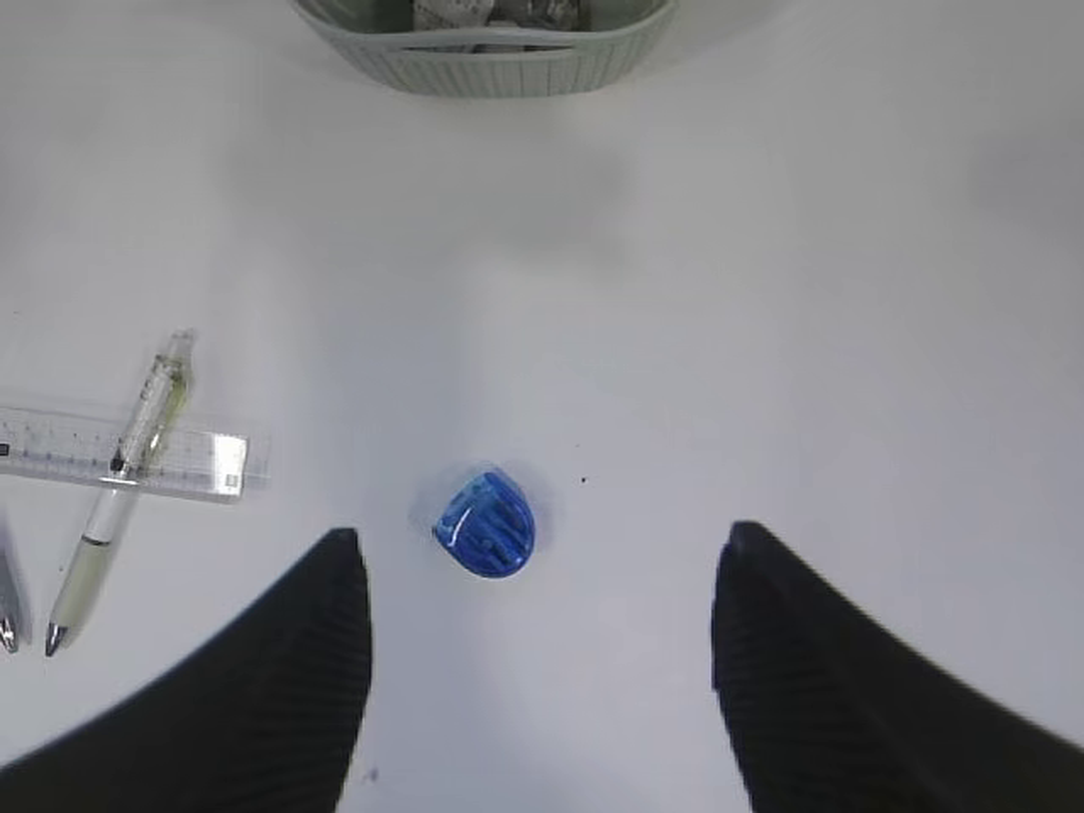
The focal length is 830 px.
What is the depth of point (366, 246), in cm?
37.2
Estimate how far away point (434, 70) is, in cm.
30.6
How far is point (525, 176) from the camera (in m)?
0.372
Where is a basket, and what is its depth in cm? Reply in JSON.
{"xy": [434, 63], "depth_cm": 29.9}
